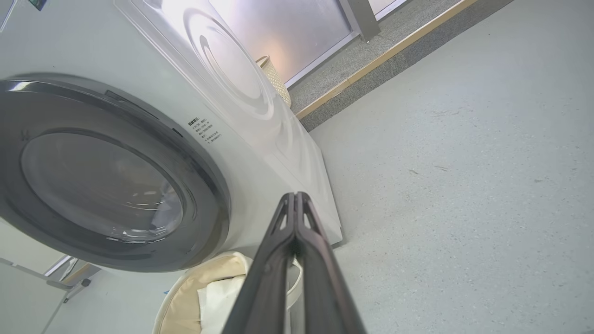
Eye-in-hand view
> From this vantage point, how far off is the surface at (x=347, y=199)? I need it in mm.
721 millimetres
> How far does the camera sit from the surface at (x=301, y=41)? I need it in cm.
117.2 centimetres
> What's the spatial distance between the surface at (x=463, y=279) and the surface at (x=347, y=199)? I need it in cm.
35.5 centimetres
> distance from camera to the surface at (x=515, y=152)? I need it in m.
0.511 metres
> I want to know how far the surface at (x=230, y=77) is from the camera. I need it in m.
0.479 metres
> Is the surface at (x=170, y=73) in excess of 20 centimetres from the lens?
yes
